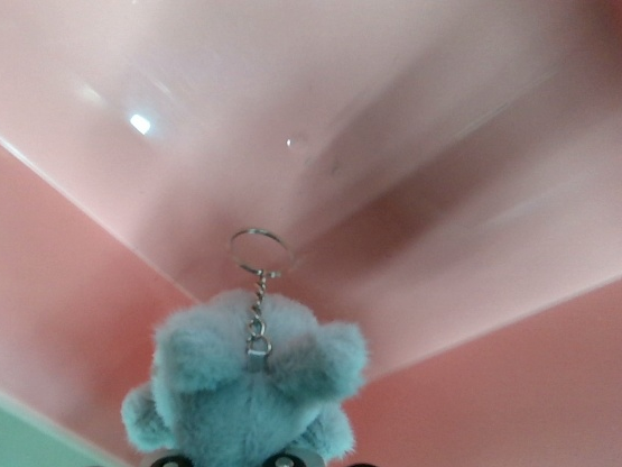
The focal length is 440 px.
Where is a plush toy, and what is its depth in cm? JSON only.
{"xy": [230, 414], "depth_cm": 12.3}
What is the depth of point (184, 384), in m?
0.12
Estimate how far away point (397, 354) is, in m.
0.26
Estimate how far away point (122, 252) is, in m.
0.23
